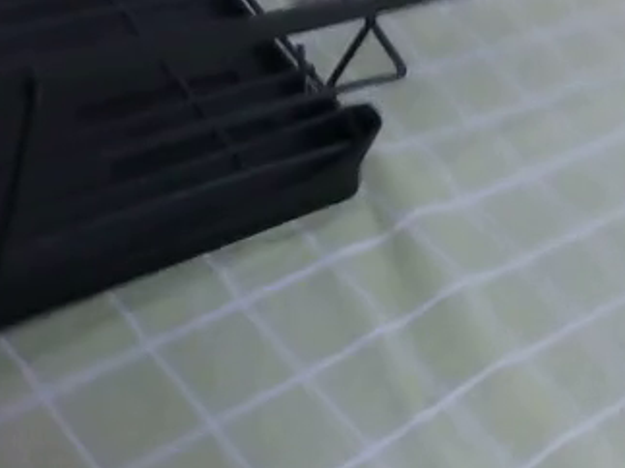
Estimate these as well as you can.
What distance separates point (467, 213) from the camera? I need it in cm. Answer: Approximately 57.6 cm.
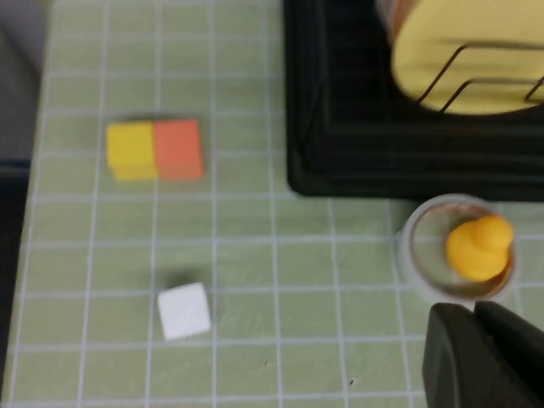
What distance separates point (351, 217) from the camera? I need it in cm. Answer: Approximately 43.8 cm.
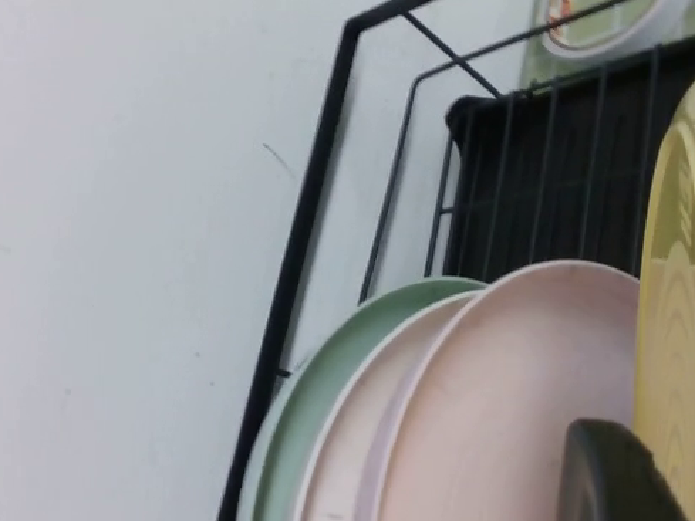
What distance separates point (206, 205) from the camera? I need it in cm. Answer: Approximately 41.2 cm.
